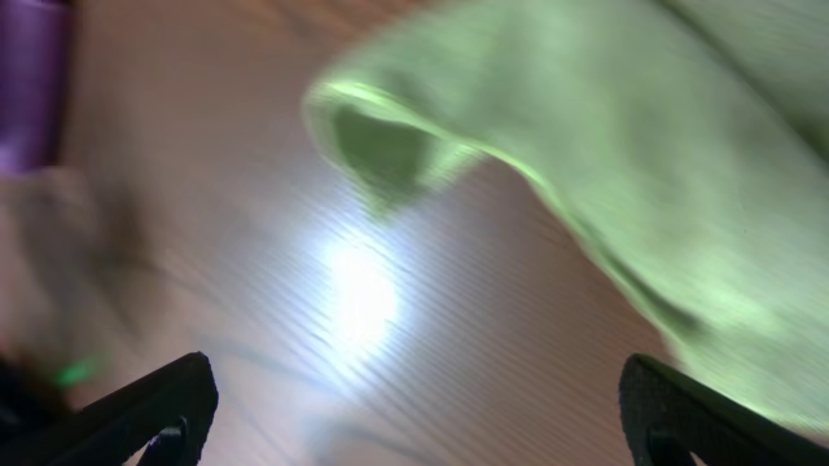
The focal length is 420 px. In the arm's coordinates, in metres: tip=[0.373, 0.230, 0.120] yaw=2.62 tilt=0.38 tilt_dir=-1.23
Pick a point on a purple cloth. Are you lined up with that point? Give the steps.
Purple cloth: pixel (21, 58)
Spot straight below the gripper: (485, 253)
Error right in the picture ≈ -0.287 m
Error up in the picture ≈ 0.107 m
Picture right, in the arm's axes = (cos(yaw), sin(yaw)) = (cos(2.62), sin(2.62)) = (-0.867, 0.498)
Picture up, in the arm's axes = (-sin(yaw), cos(yaw)) = (-0.498, -0.867)
Move = error right · picture right + error up · picture up = -0.287 · (-0.867, 0.498) + 0.107 · (-0.498, -0.867) = (0.196, -0.236) m
Goal = tip + move = (0.373, 0.230) + (0.196, -0.236) = (0.569, -0.006) m
Distance to move = √(0.196² + (-0.236)²) = 0.307 m
Lined up (within 0.02 m)? 0.307 ≥ 0.02, so no
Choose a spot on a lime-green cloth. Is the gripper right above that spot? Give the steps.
Lime-green cloth: pixel (645, 101)
Spot straight below the gripper: (485, 253)
Error right in the picture ≈ 0.068 m
Error up in the picture ≈ 0.074 m
Picture right, in the arm's axes = (cos(yaw), sin(yaw)) = (cos(2.62), sin(2.62)) = (-0.867, 0.498)
Picture up, in the arm's axes = (-sin(yaw), cos(yaw)) = (-0.498, -0.867)
Move = error right · picture right + error up · picture up = 0.068 · (-0.867, 0.498) + 0.074 · (-0.498, -0.867) = (-0.096, -0.030) m
Goal = tip + move = (0.373, 0.230) + (-0.096, -0.030) = (0.277, 0.200) m
Distance to move = √((-0.096)² + (-0.030)²) = 0.101 m
Lined up (within 0.02 m)? 0.101 ≥ 0.02, so no
